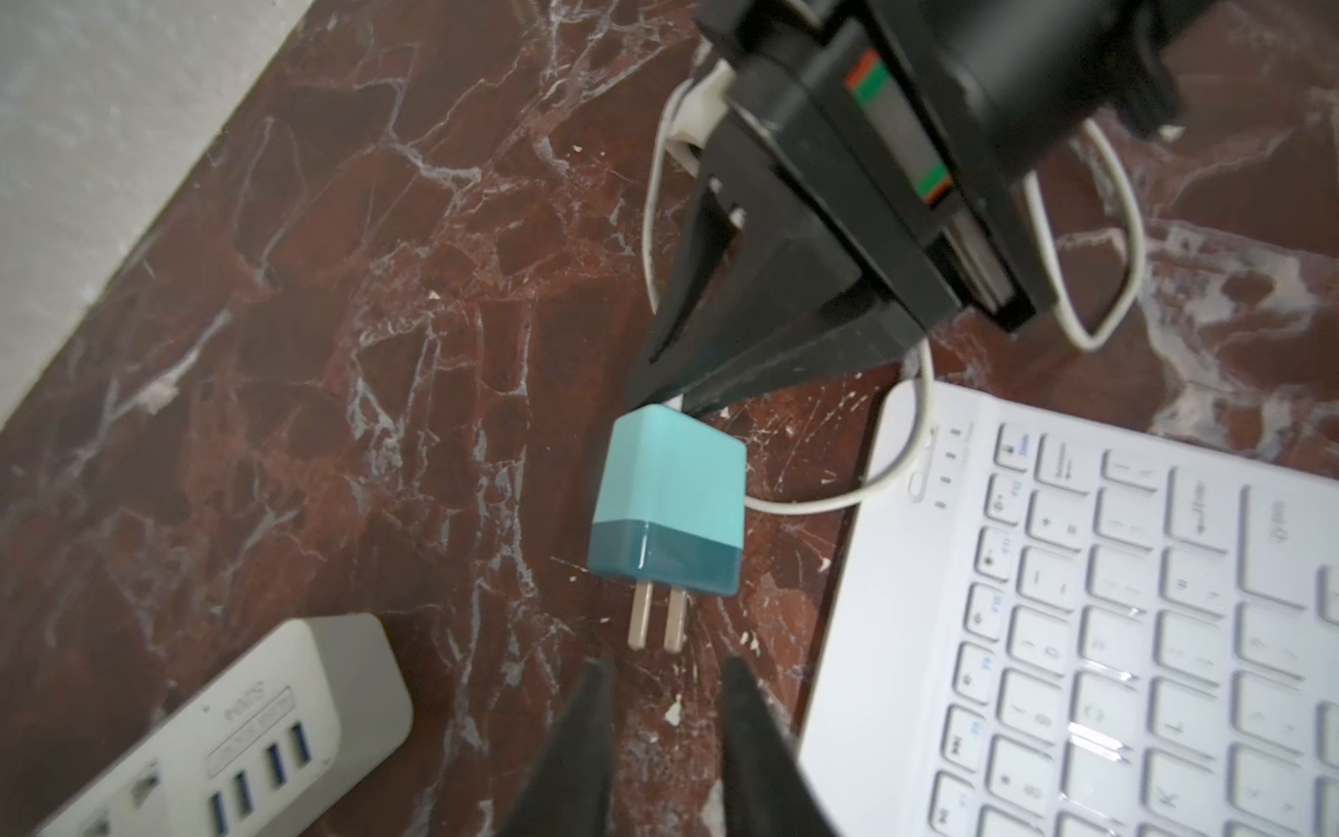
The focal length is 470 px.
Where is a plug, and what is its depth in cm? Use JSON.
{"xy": [667, 530], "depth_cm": 12.3}
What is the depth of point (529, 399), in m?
0.20
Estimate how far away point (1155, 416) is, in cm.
15.2
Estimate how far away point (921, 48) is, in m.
0.08
